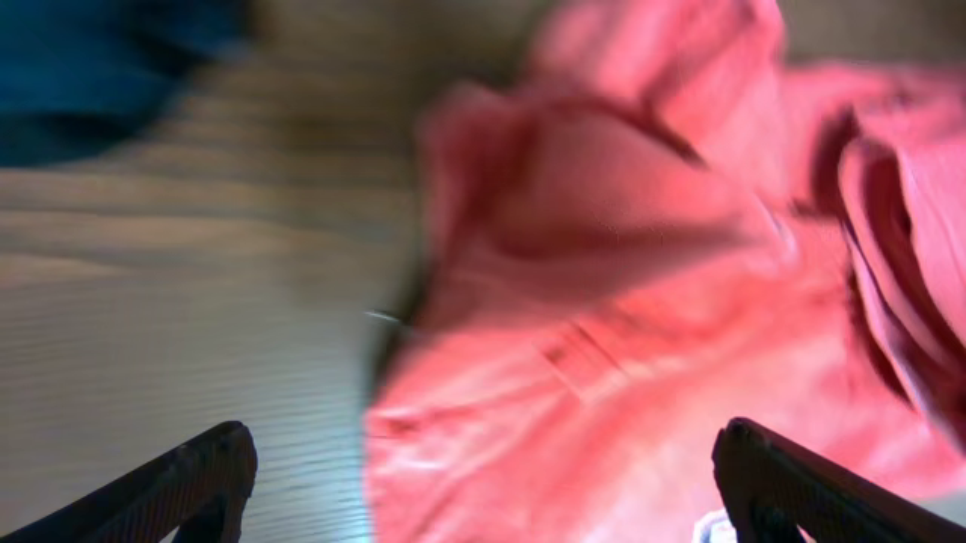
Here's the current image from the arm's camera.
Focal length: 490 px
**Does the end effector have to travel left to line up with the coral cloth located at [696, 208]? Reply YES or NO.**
NO.

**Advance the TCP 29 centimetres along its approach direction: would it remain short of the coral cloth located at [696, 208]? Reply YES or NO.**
NO.

